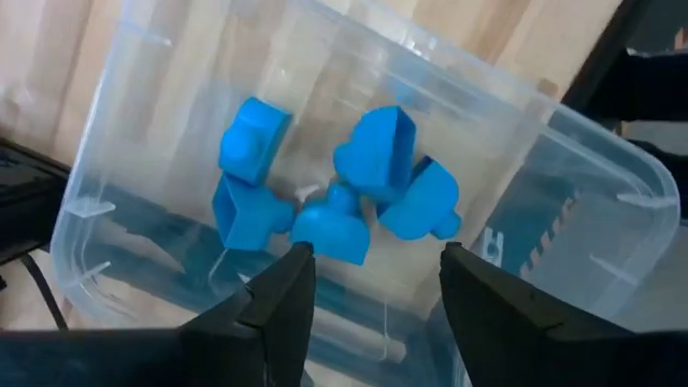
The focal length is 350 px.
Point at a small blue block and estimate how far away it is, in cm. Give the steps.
Location: (330, 226)
Edge pixels: (324, 255), (349, 186)
Apparent size = √((349 - 324)² + (255 - 186)²) = 73 px
Actual size ≈ 5.9 cm
Depth = focal length · actual size / apparent size = 350 · 5.9 / 73 = 28.3 cm
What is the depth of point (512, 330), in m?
0.07
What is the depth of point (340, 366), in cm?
30.2
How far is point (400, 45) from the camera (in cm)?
13.7
